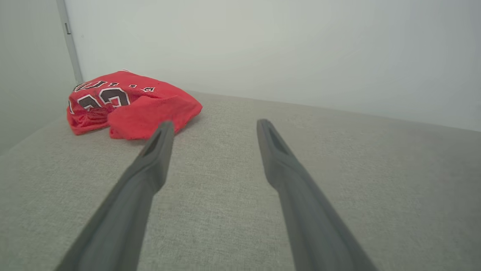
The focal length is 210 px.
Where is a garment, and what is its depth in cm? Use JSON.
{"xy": [126, 101], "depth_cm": 33.0}
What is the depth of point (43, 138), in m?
0.334
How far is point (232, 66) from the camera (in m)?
0.677
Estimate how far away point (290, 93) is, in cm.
69.2
